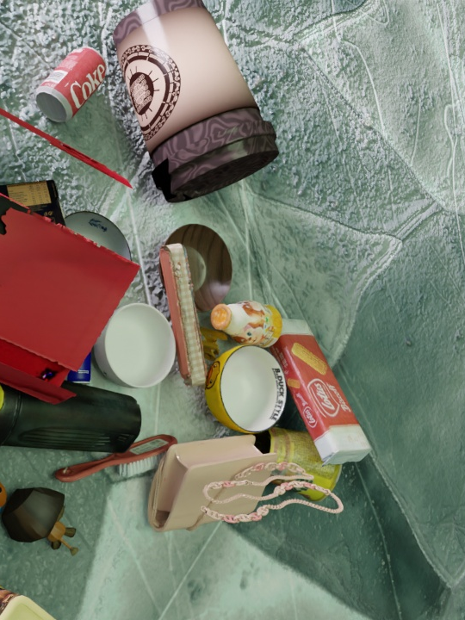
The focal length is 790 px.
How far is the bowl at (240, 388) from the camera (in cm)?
107.0
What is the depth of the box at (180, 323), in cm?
100.9
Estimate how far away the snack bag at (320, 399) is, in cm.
110.8
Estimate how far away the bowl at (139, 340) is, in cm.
98.8
